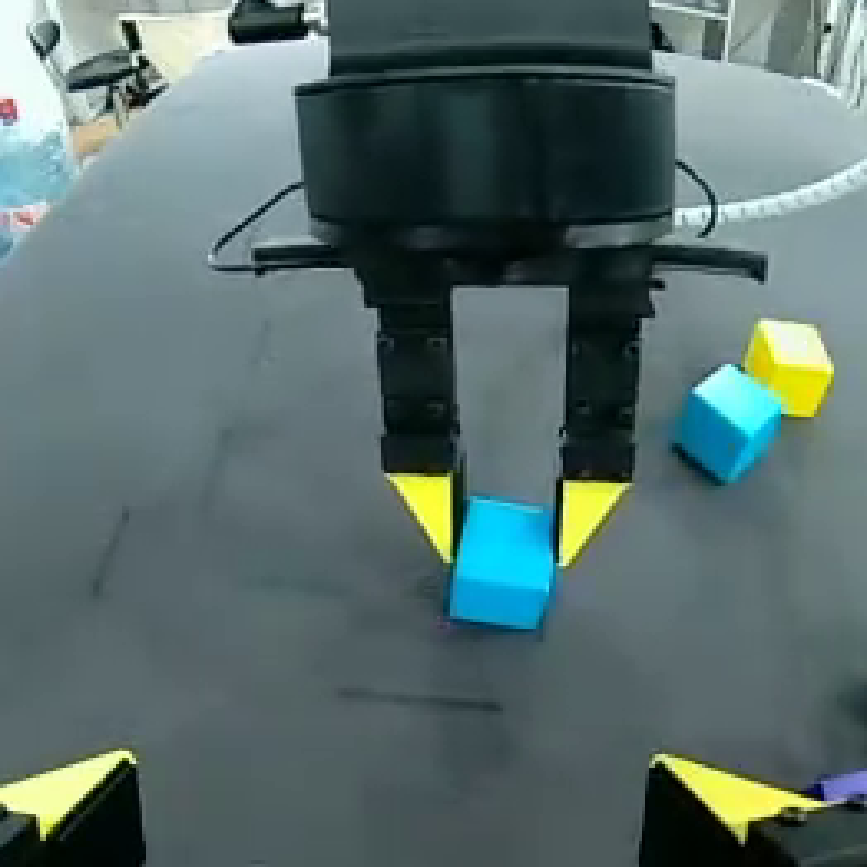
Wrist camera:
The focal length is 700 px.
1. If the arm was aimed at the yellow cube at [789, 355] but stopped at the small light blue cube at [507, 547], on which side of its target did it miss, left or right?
Left.
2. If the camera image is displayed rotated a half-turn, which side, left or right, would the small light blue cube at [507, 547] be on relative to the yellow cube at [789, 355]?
Right.
